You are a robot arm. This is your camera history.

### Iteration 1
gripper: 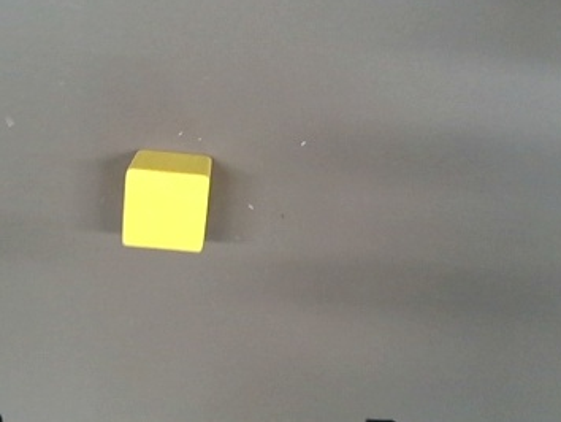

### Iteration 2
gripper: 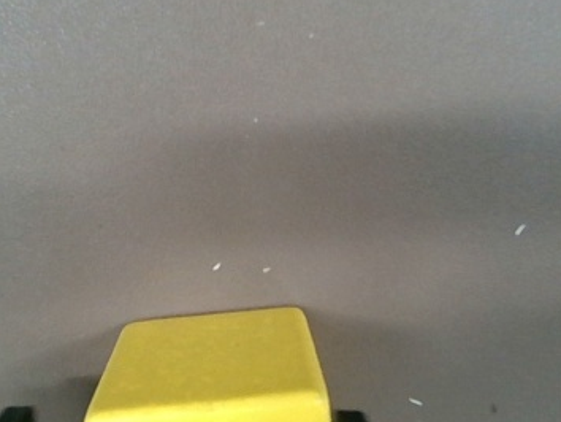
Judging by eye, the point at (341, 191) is 162 mm from the camera.
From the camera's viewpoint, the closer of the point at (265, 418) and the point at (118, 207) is the point at (265, 418).
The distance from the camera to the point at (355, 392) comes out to 175 mm.
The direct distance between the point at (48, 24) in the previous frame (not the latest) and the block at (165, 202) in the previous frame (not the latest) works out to 133 mm.
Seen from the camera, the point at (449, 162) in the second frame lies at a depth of 162 mm.
